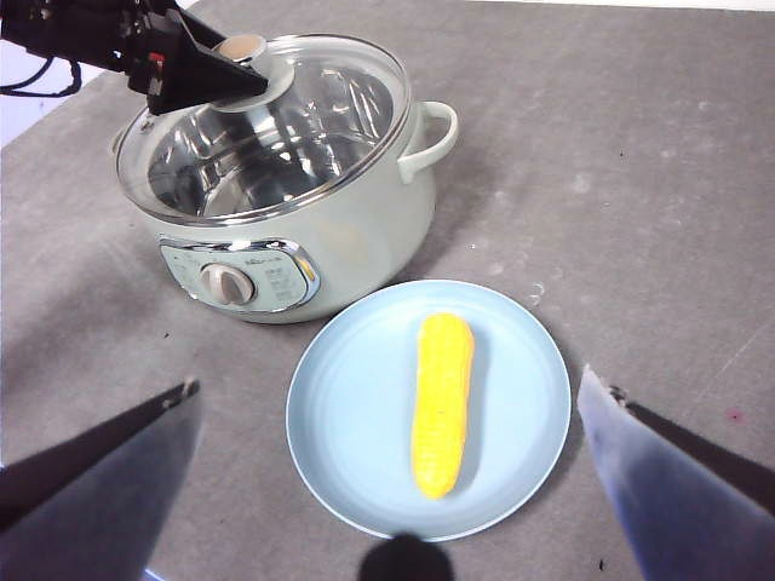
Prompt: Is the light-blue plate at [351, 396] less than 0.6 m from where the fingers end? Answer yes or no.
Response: yes

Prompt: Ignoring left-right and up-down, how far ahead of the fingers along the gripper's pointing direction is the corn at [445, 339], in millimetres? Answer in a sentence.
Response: Counting only the direction the gripper points, the corn at [445, 339] is ahead of the jaw tips by 234 mm.

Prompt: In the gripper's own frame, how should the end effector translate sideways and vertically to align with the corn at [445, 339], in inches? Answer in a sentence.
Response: The alignment correction needed for the corn at [445, 339] in the tool frame is 1.4 in to the right and 4.0 in down.

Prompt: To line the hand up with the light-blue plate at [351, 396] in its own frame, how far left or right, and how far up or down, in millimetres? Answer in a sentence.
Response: To center the light-blue plate at [351, 396] on the tool axis, the gripper moves 34 mm to the left and 153 mm down.

